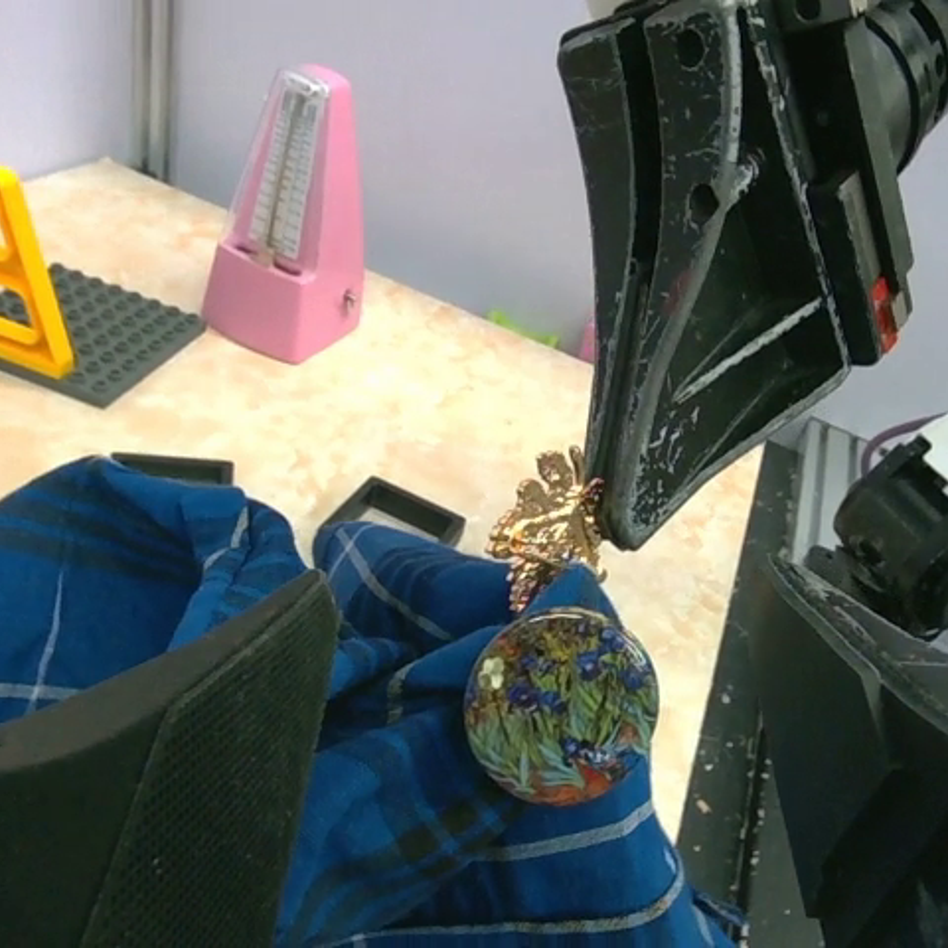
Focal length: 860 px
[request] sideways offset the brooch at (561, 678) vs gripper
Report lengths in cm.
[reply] Right 0.2 cm.
